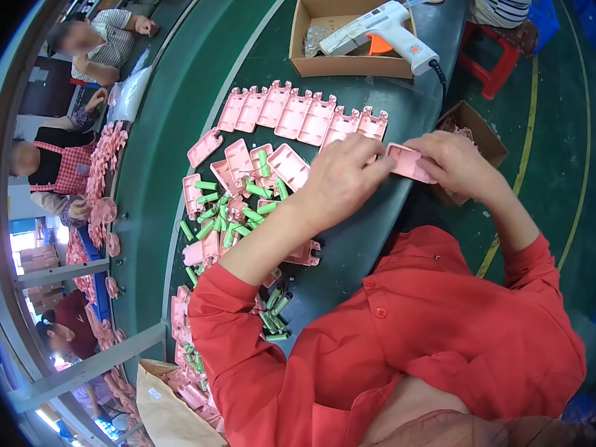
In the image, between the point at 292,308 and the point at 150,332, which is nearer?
the point at 292,308

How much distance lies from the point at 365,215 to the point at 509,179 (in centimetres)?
128.5

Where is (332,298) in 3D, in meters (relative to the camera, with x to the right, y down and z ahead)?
(0.060, 0.134, 0.391)

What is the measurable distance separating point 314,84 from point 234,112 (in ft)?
0.553

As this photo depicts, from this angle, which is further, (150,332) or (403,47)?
(150,332)

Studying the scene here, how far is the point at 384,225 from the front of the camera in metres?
0.353

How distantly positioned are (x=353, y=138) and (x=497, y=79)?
1320 millimetres

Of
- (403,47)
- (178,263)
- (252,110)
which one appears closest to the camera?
(403,47)

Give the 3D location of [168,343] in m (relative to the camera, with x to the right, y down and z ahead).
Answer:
(-0.427, 0.384, 0.587)

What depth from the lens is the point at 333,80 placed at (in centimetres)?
35.4

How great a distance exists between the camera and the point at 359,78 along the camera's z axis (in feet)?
1.114

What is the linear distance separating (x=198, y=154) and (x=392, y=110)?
1.295 ft

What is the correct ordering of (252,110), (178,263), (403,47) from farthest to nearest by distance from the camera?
(178,263), (252,110), (403,47)

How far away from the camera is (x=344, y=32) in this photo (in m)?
0.283

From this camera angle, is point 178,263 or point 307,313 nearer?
point 307,313

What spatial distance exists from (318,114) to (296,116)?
0.135 ft

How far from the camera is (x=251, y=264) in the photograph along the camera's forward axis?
27.9 centimetres

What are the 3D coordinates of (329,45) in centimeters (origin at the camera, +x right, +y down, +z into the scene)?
(4.6, -30.6, 30.7)

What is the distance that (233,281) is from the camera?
27.8 cm

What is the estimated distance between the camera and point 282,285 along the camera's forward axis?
1.361ft

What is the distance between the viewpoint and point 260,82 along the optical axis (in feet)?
1.301

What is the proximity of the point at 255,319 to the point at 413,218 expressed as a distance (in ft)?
1.228

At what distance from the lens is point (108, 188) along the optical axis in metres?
0.711
